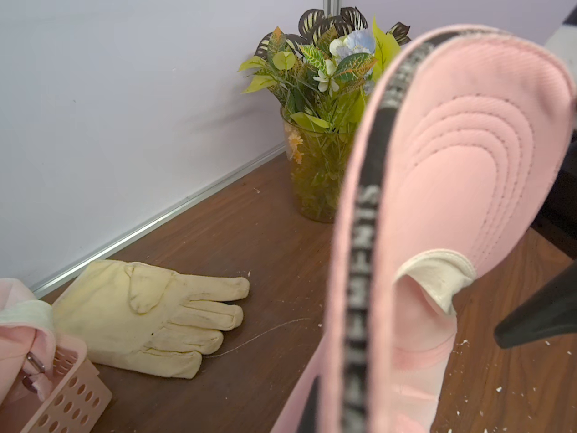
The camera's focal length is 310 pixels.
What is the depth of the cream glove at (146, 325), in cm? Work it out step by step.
Physical size ≈ 13.2 cm
Edges: (140, 371), (155, 266)
Apparent size = √((155 - 140)² + (371 - 266)²) = 106 px
Distance = focal length × physical size / apparent size = 310 × 13.2 / 106 = 38.6 cm
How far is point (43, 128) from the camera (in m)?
0.377
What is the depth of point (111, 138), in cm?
44.0
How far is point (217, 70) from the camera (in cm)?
52.5
